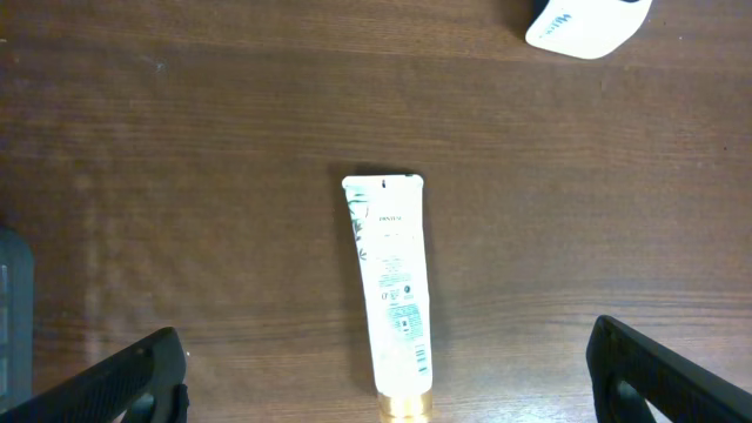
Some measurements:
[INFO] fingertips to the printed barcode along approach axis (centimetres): 16.3
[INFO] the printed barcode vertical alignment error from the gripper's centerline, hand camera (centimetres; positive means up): -17.9
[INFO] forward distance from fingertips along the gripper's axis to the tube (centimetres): 24.0
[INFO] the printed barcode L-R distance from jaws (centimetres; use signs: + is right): 3.7
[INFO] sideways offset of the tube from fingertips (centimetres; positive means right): 0.7
